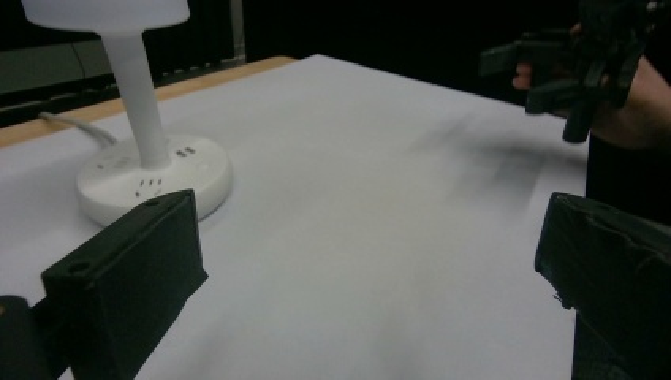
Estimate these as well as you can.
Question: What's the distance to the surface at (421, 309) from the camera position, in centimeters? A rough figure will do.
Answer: 23 cm

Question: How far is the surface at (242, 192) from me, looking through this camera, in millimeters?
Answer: 314 mm

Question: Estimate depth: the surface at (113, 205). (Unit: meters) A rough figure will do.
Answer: 0.24 m

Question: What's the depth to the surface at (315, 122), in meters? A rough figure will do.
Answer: 0.45 m

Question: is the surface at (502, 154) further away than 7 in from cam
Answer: yes

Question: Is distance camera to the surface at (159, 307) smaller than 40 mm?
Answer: no

